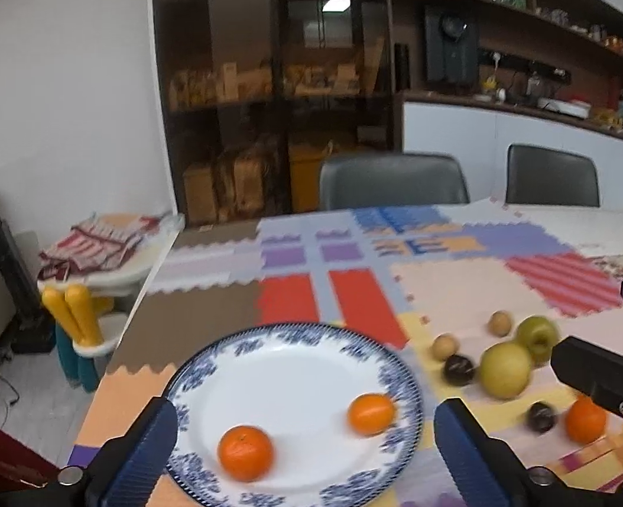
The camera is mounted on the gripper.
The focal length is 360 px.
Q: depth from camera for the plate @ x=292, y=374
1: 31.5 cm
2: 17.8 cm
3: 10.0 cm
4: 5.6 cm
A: 1
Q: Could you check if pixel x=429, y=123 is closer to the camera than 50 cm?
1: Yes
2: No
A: 2
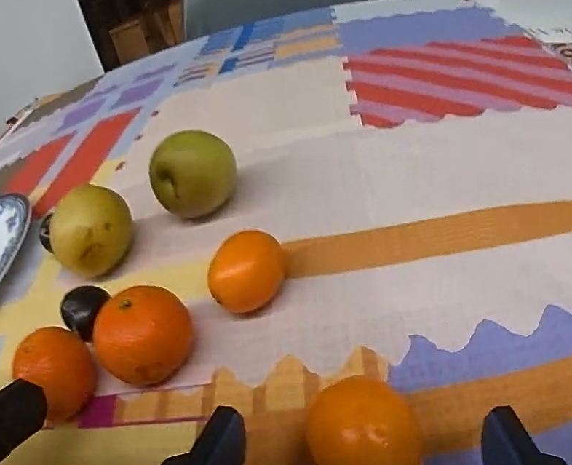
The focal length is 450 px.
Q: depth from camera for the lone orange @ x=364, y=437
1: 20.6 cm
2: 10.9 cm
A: 2
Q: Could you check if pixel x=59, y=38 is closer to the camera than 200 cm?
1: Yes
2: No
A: 1
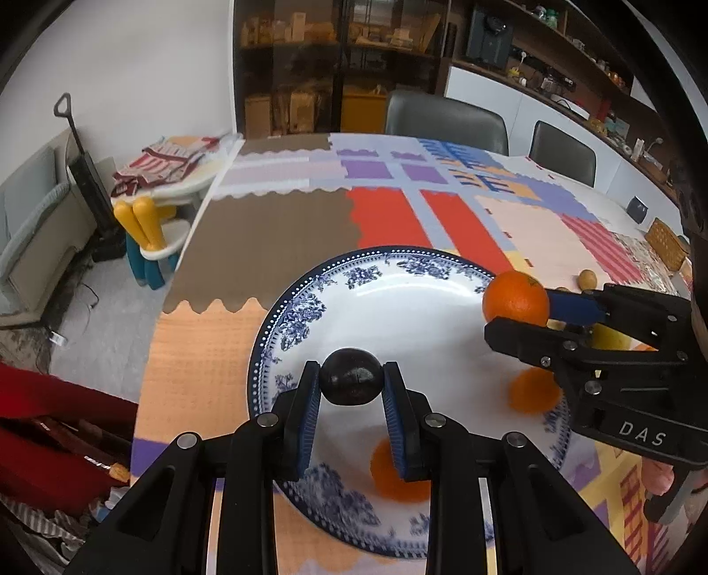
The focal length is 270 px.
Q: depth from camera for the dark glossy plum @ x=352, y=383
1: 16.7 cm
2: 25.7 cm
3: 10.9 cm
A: 3
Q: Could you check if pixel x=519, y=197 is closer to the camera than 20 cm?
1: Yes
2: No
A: 2
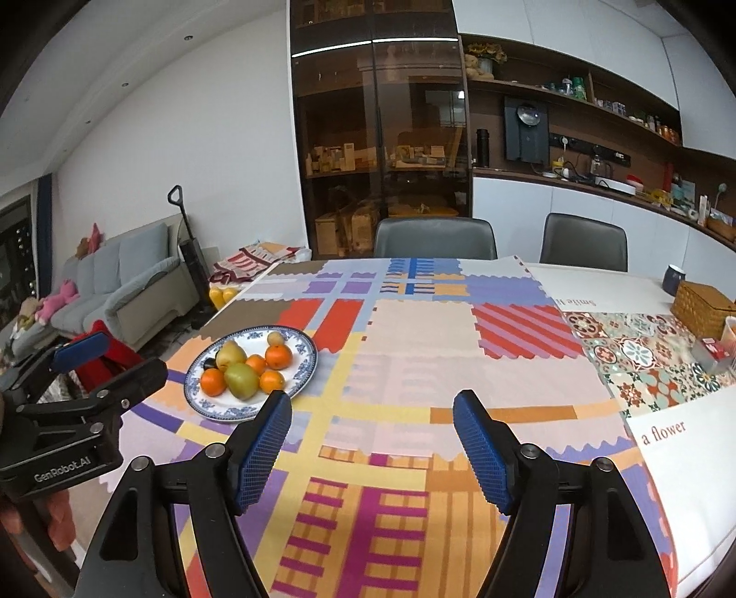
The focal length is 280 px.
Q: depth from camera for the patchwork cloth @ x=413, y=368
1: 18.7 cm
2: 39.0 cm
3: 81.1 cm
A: 2
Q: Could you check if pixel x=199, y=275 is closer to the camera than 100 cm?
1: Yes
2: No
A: 2
